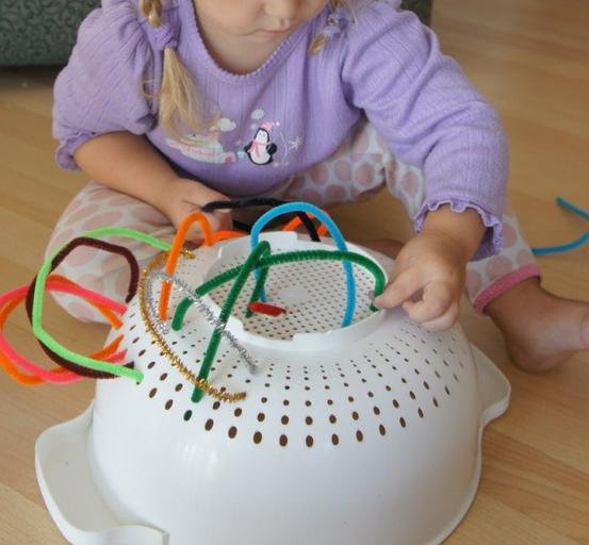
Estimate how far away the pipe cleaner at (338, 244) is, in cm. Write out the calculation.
Edges: (254, 222), (355, 309)
Actual size: about 10.7 cm
Size in pixels = sqrt((355 - 254)^2 + (309 - 222)^2) = 133 px
Focal length: about 830 px
Distance from the camera = focal length * actual size / size in pixels = 830 * 10.7 / 133 = 66.8 cm
